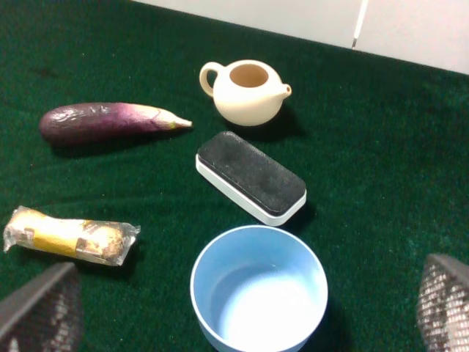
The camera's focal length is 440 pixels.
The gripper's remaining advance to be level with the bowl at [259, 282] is 25.3 cm.
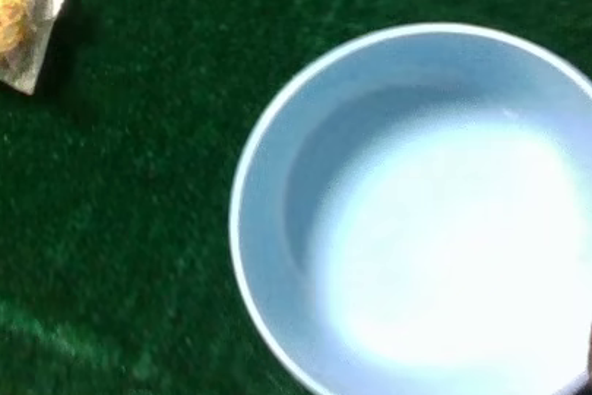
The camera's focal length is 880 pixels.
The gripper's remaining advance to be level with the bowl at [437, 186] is 15.9 cm.
